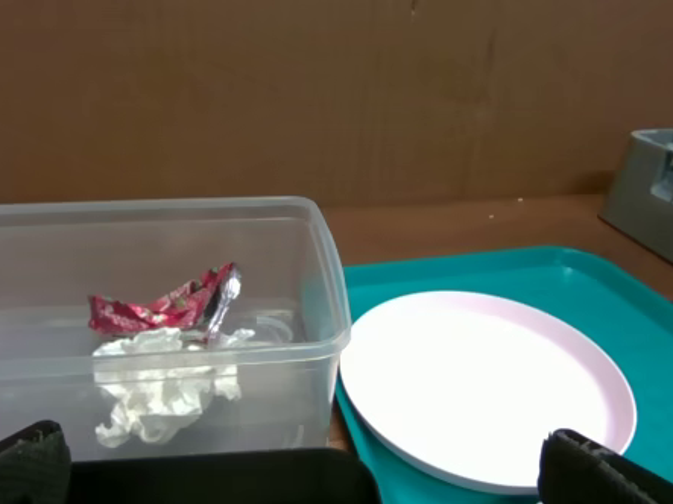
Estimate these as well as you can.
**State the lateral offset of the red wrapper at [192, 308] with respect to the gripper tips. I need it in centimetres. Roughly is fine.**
left by 8 centimetres

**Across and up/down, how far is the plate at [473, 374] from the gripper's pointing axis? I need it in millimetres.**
right by 117 millimetres; down by 142 millimetres

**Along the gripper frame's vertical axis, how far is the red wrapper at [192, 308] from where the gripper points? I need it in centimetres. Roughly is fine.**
down by 9 centimetres

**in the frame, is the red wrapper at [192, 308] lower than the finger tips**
no

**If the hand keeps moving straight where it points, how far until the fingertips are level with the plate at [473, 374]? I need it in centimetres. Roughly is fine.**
around 21 centimetres

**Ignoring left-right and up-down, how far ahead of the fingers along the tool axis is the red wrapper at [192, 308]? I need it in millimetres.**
around 209 millimetres

